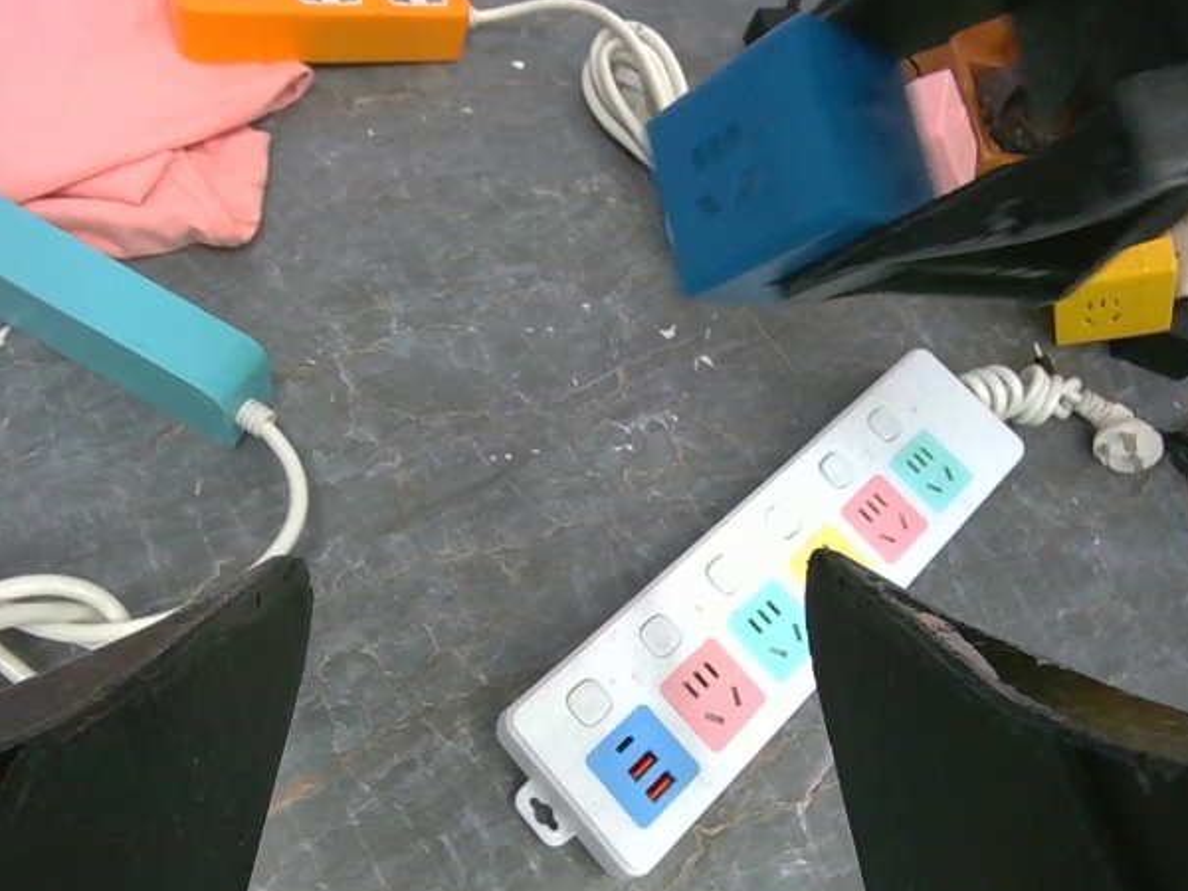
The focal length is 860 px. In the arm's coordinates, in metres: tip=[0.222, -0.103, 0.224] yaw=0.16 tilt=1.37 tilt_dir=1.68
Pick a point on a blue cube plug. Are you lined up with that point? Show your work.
Blue cube plug: at (789, 157)
Spot straight below the gripper: (445, 763)
Gap right in the picture ≈ 0.066 m
Gap up in the picture ≈ 0.124 m
Picture right, in the arm's axes = (cos(yaw), sin(yaw)) = (cos(0.16), sin(0.16)) = (0.987, 0.159)
Picture up, in the arm's axes = (-sin(yaw), cos(yaw)) = (-0.159, 0.987)
Move = gap right × picture right + gap up × picture up = 0.066 × (0.987, 0.159) + 0.124 × (-0.159, 0.987) = (0.045, 0.133) m
New position = tip + move = (0.222, -0.103) + (0.045, 0.133) = (0.267, 0.030) m
Length of the move = √(0.045² + 0.133²) = 0.140 m
Lined up (within 0.02 m)? 0.140 ≥ 0.02, so no
